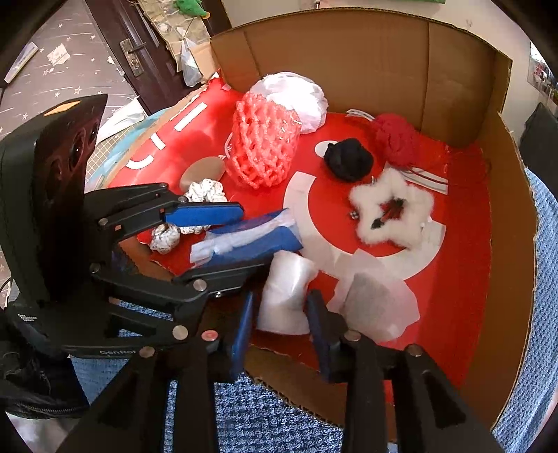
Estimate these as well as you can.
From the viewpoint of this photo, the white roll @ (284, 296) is 0.11 m away.
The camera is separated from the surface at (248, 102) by 0.13 m.
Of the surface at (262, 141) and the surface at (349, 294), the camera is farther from the surface at (262, 141).
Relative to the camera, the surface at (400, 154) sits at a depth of 0.15 m.
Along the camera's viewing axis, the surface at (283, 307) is 0.11 m out.
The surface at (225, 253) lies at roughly 0.14 m from the camera.
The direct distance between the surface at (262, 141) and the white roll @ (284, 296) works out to 0.11 m.
